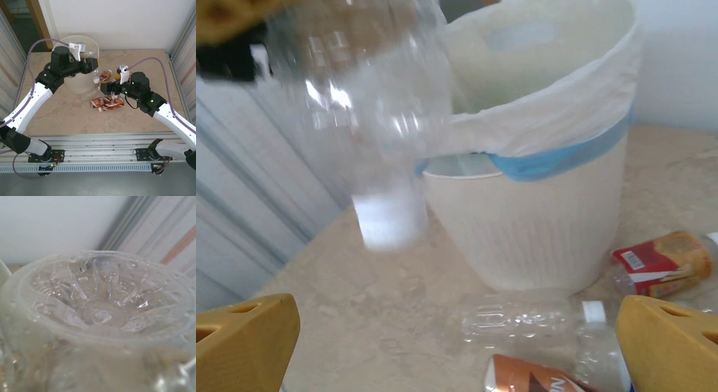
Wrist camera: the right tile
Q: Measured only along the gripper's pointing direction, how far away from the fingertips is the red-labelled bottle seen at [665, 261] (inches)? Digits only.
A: 8.3
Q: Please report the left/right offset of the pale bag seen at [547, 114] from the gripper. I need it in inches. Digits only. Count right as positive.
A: 2.3
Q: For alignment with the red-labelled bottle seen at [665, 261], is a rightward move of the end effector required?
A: yes
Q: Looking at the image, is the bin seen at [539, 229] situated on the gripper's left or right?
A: right
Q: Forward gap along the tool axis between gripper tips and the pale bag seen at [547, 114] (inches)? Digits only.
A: 5.8
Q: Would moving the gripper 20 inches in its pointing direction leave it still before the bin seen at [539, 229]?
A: no
